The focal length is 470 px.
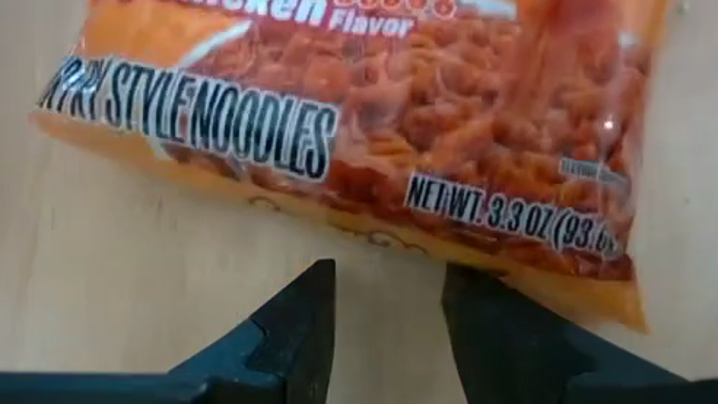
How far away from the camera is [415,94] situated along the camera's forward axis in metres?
0.091

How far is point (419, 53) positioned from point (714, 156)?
7.0 cm

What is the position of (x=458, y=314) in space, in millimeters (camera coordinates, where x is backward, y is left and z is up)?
(-95, -20, -22)

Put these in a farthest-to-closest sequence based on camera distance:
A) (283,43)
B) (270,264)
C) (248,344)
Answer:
(270,264) → (283,43) → (248,344)

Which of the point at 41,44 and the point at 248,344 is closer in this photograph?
the point at 248,344

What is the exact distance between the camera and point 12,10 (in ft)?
0.453

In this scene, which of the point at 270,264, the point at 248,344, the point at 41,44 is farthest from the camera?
the point at 41,44

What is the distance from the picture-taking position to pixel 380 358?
0.107m

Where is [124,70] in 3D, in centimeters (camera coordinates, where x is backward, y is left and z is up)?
(-9.6, 4.9, 2.7)

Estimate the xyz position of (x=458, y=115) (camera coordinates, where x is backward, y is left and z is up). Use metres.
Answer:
(-0.090, -0.019, 0.016)

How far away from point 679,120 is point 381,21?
7.1 cm

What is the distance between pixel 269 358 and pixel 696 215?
9.5 centimetres

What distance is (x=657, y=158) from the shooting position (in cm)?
10.6

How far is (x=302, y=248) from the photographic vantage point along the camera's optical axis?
0.372 feet

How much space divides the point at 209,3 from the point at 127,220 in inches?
2.37

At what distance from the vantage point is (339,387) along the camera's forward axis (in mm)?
107

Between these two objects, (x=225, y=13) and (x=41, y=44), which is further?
(x=41, y=44)

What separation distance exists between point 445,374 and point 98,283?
89 mm

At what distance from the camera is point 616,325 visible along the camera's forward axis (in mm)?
100

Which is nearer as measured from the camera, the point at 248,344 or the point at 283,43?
the point at 248,344

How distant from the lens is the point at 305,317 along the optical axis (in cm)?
7.5

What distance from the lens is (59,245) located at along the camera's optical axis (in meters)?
0.123
